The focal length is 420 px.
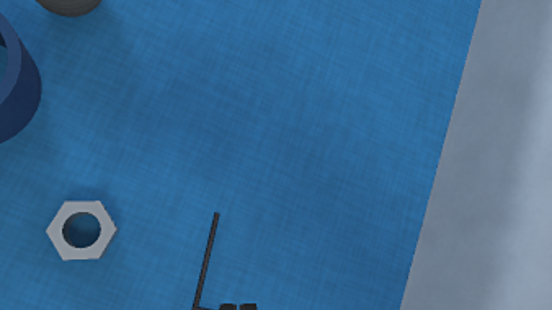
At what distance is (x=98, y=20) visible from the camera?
327 mm

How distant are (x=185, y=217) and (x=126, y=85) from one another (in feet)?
0.368

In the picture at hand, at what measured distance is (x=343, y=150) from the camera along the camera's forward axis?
0.358 m

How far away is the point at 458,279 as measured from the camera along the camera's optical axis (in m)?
0.516

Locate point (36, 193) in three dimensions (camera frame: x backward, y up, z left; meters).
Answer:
(-0.284, -0.027, 0.170)

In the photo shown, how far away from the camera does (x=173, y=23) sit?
344mm

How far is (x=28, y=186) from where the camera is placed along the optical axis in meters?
0.284

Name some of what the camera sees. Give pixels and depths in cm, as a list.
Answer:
- nut (64,225): 27.0 cm
- hex key (204,270): 30.0 cm

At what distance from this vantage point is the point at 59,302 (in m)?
0.272

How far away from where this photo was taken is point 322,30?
0.380m

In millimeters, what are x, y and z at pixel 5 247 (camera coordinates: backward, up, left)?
(-271, -63, 186)

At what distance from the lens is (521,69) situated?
584 millimetres
